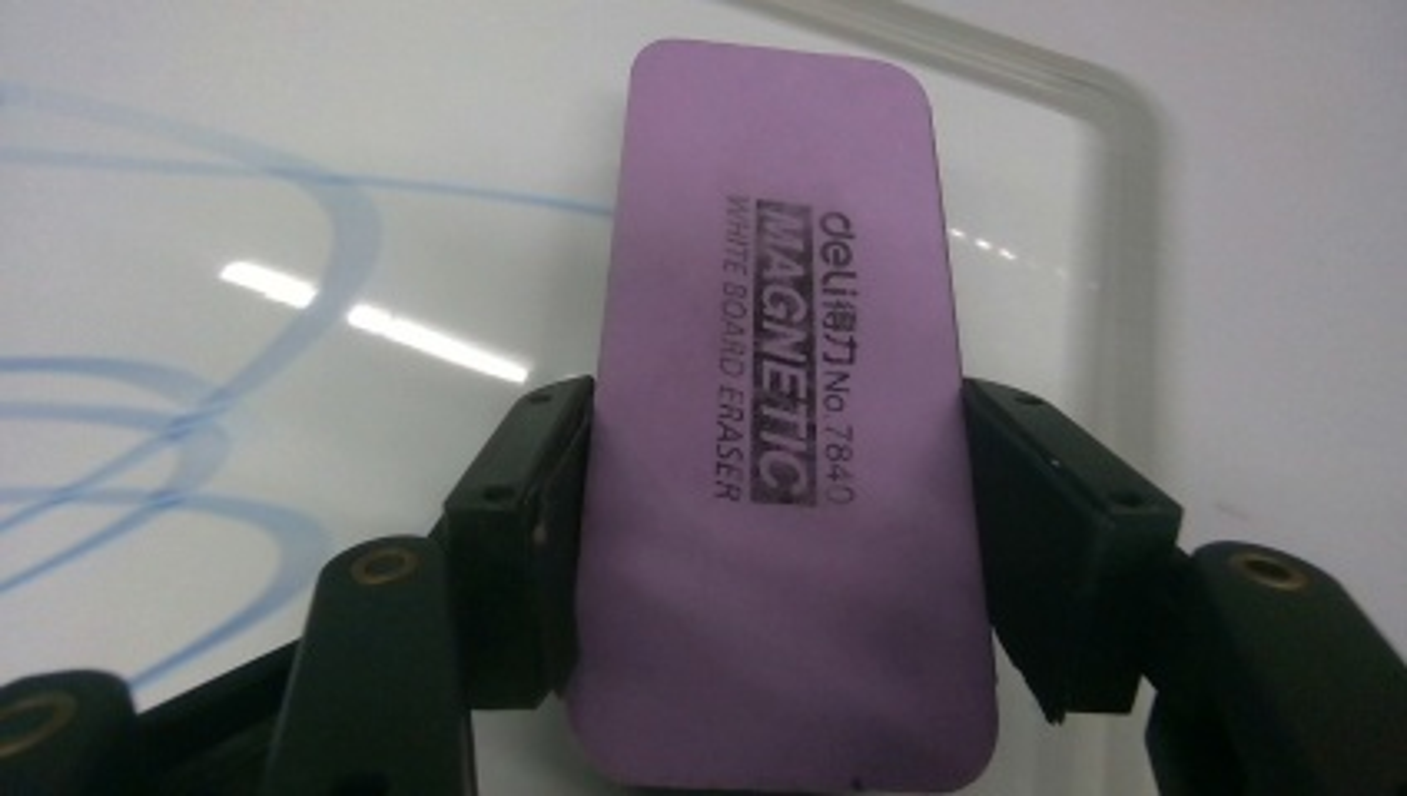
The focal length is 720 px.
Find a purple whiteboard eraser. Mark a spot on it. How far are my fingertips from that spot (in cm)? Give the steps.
Where the fingertips would meet: pixel (759, 439), depth ≈ 11.2 cm
Purple whiteboard eraser: pixel (784, 668), depth ≈ 7.7 cm
Forward = object depth - fingertip depth = 7.7 - 11.2 = -3.5 cm
Right of the fingertips ≈ 0.0 cm
Down from the fingertips ≈ 2.2 cm
Distance = √(forward² + right² + down²) = √((-3.5)² + 0.0² + 2.2²) = 4.1 cm
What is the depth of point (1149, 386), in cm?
14.0
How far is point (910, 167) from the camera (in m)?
0.097
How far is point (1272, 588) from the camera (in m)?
0.059
